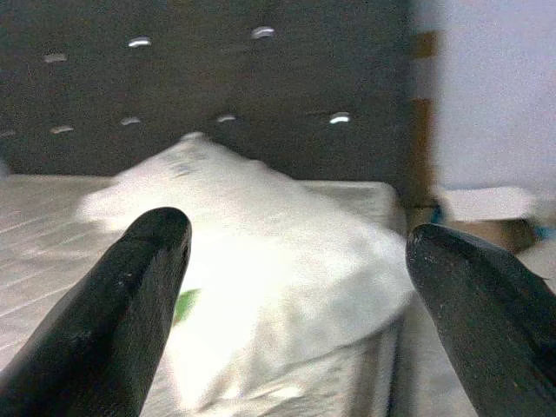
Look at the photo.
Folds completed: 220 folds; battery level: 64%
- What's the distance to the point at (x=350, y=269) from the camera position, in millimeters?
- Around 443 mm.
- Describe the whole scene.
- A white pillow lies on a bed, in front of a dark headboard dotted with shiny buttons. Two black gripper fingers reach in from the lower left and right. A pale wall and some blurry items are visible on the right.
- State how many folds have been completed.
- 220 folds
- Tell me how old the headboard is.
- Can't tell its age from the photo.
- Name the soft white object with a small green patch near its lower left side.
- A pillow
- Given the pillow seen at (x=261, y=242) and the point at (x=40, y=241), return the one farther from the camera.
- Looks like the point at (x=40, y=241).
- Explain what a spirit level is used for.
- A spirit level is used to check whether a surface is perfectly horizontal or vertical.
- in the picture how much farther away the point at (x=26, y=215) is than the point at (x=457, y=243)
Use millimeters.
- The point at (x=26, y=215) sits 880 mm further back.
